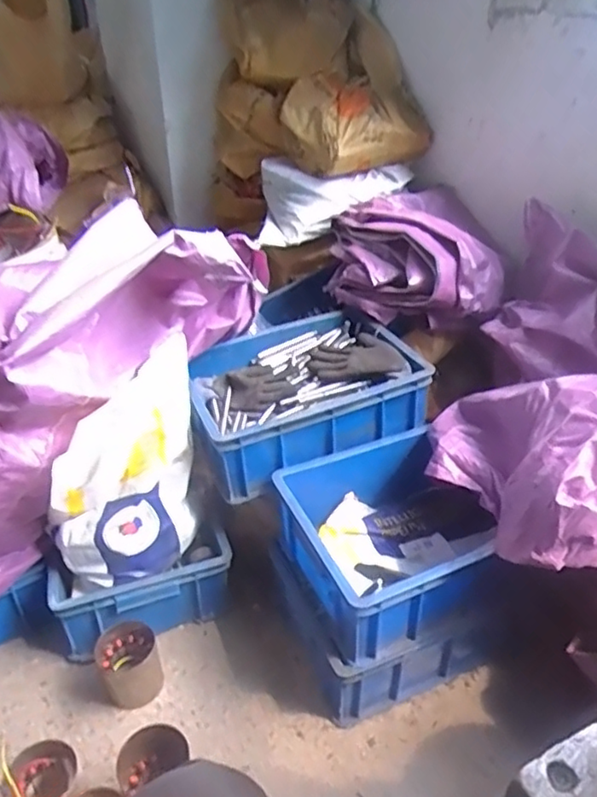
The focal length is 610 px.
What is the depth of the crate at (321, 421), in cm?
114.3
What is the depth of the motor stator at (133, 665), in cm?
99.4
